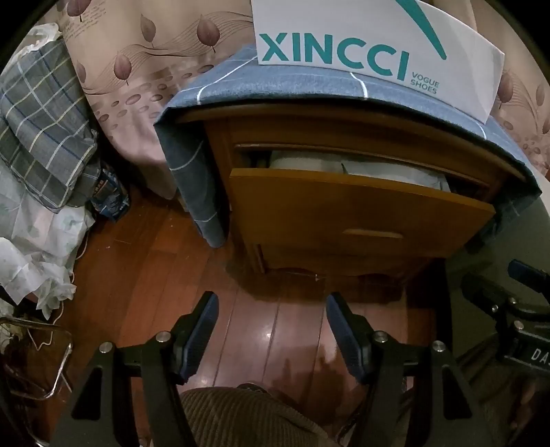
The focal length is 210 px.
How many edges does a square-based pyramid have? Eight edges
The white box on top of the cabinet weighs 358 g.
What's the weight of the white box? 358 g
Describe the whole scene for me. A wooden cabinet with its drawer tilted open stands on a reddish-brown wood-look floor, with a blue cloth and a white XINCCI box on top. Patterned curtain fabric hangs behind it, and a plaid cloth and crumpled clear plastic are on the left. Black gripper fingers reach in from the bottom of the frame, with more black hardware at the right edge.
The point at 287,353 and the point at 374,75: which one is nearer to the camera? the point at 374,75
Give the range difference of the point at 112,217 relative to the point at 231,153. 46.4 centimetres
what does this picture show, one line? A gripper's view of a wooden cabinet with an open drawer, topped by a blue cloth and a white box.
Which of the point at 126,242 or the honey-coloured wooden bedside cabinet seen at 343,133 is the shorter distance from the camera? the honey-coloured wooden bedside cabinet seen at 343,133
